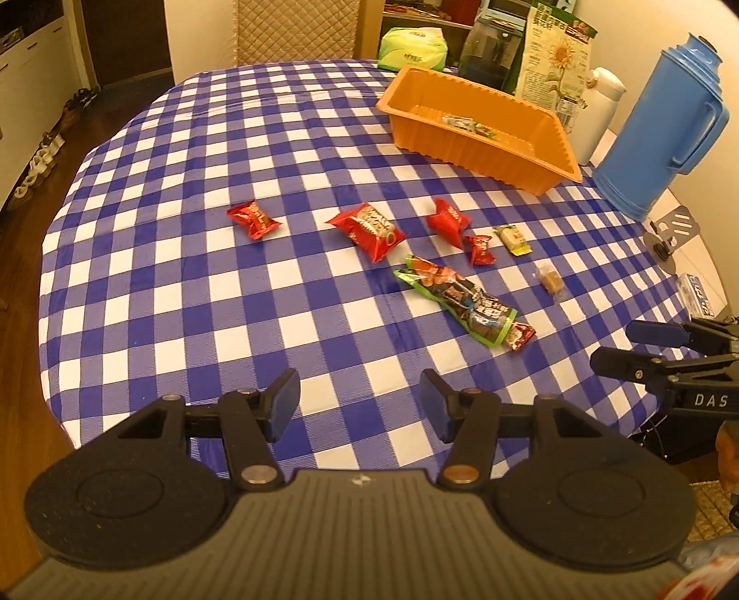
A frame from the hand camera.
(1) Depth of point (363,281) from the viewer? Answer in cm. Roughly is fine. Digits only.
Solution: 30
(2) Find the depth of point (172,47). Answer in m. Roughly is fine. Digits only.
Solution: 0.98
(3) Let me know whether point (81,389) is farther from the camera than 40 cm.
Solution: no
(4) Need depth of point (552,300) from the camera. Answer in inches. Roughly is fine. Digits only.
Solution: 13
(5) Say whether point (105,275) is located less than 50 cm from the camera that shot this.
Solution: yes
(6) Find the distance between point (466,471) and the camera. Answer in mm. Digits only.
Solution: 60
